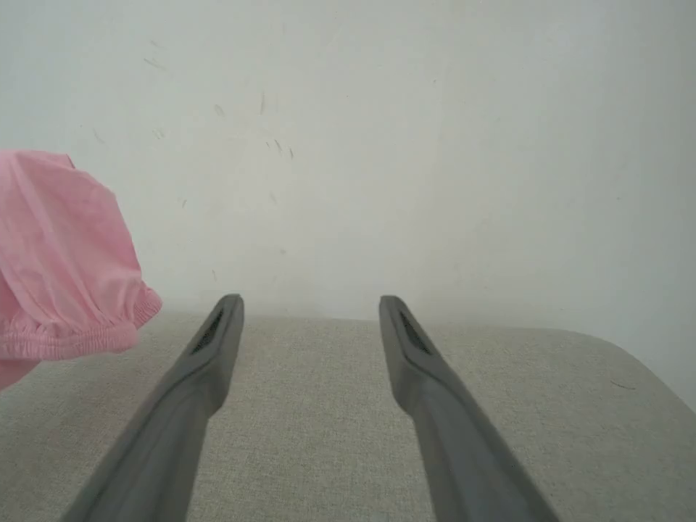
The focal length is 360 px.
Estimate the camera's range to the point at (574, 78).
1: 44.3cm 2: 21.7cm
1
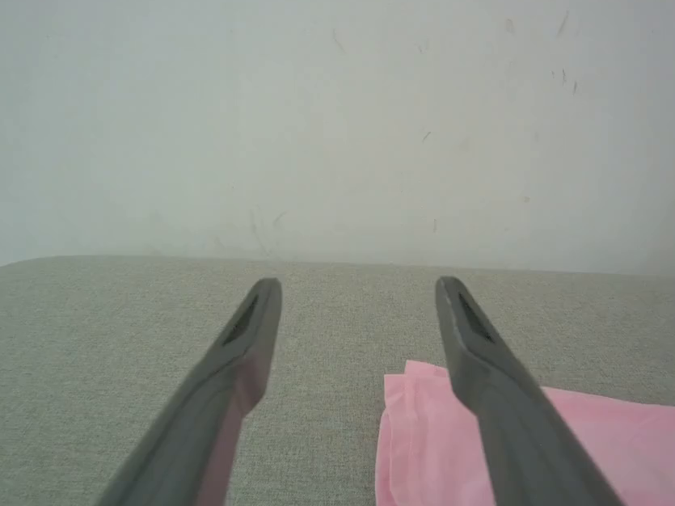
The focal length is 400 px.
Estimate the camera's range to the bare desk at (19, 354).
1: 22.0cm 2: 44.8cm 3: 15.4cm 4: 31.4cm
4
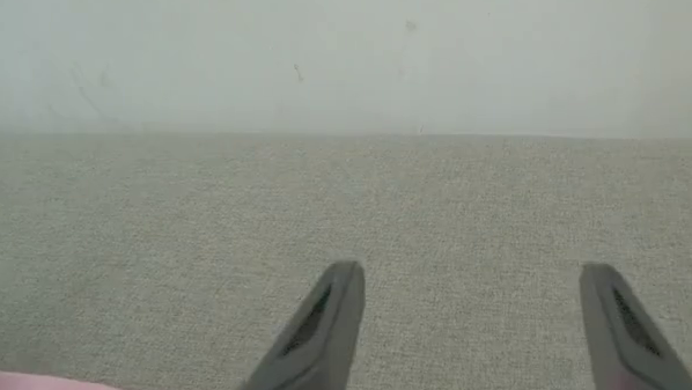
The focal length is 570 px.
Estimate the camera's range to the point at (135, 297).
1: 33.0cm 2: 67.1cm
1
